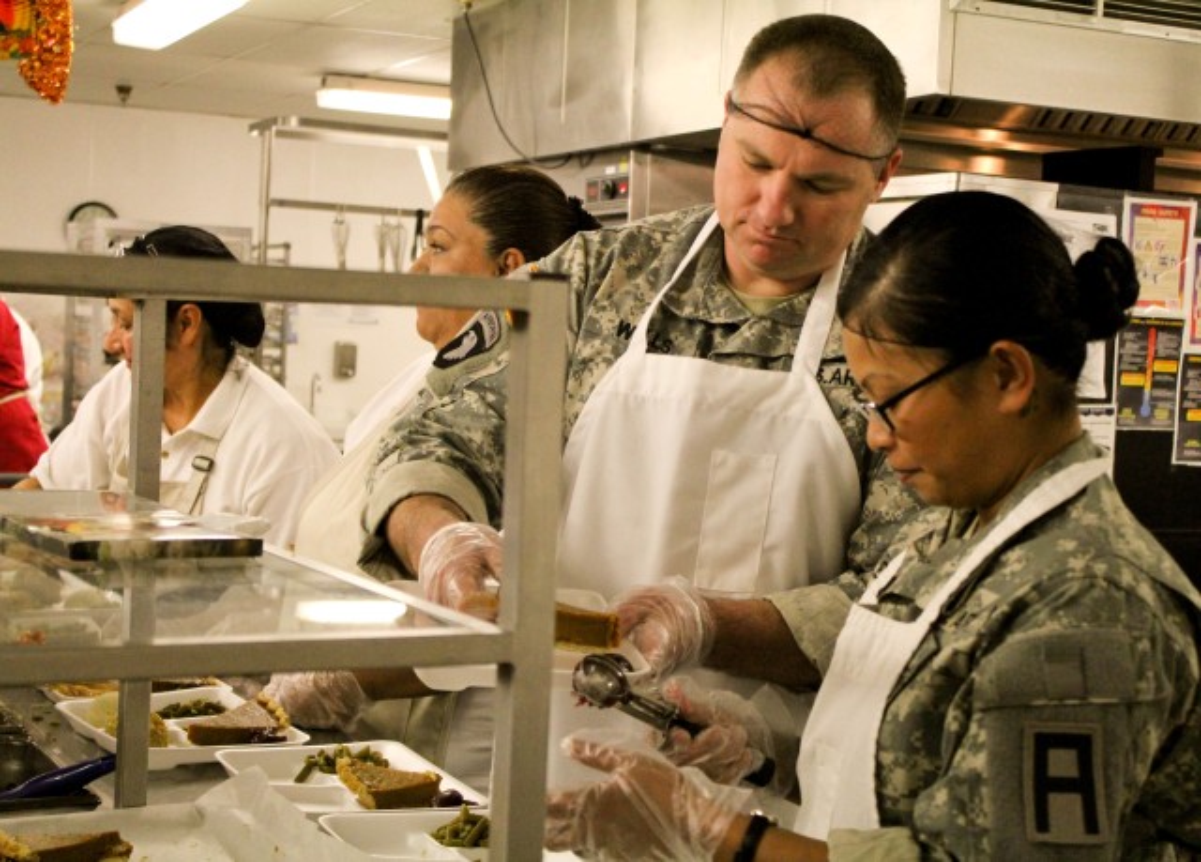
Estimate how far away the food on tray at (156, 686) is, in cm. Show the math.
Opposite edges: (45, 691), (223, 683)
Physical size ≈ 26.8 cm
Apparent size = √((223 - 45)² + (691 - 683)²) = 178 px
Focal length ≈ 1500 px
Distance from the camera = focal length × physical size / apparent size = 1500 × 26.8 / 178 = 225.8 cm
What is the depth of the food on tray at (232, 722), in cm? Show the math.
Opposite edges: (186, 727), (289, 721)
Physical size ≈ 13.6 cm
Apparent size = √((289 - 186)² + (727 - 721)²) = 103 px
Distance from the camera = focal length × physical size / apparent size = 1500 × 13.6 / 103 = 198.1 cm
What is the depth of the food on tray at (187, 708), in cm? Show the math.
Opposite edges: (157, 712), (222, 704)
Physical size ≈ 9.6 cm
Apparent size = √((222 - 157)² + (712 - 704)²) = 65 px
Distance from the camera = focal length × physical size / apparent size = 1500 × 9.6 / 65 = 221.5 cm
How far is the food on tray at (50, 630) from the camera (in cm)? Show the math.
Opposite edges: (0, 627), (99, 627)
Physical size ≈ 5.9 cm
Apparent size = 99 - 0 = 99 px
Distance from the camera = focal length × physical size / apparent size = 1500 × 5.9 / 99 = 89.4 cm
